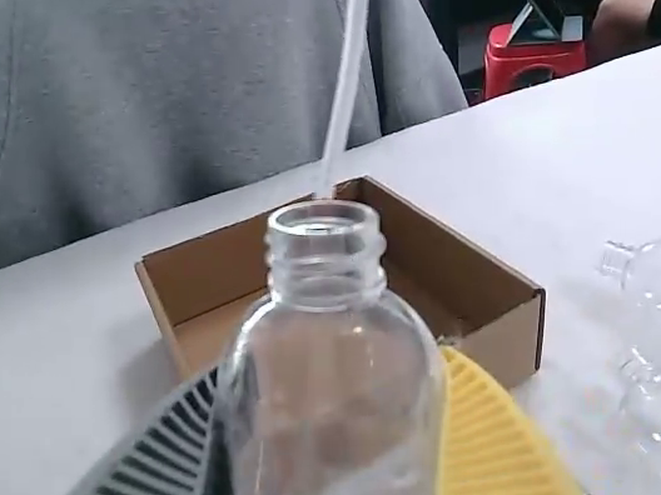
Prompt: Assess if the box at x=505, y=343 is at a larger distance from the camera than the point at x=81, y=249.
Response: no

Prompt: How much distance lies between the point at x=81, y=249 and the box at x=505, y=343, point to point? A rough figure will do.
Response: 334 mm

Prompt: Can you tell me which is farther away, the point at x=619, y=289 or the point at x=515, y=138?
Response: the point at x=515, y=138

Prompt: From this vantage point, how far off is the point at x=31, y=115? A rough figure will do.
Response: 390 mm

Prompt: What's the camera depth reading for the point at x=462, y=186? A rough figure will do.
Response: 432 mm

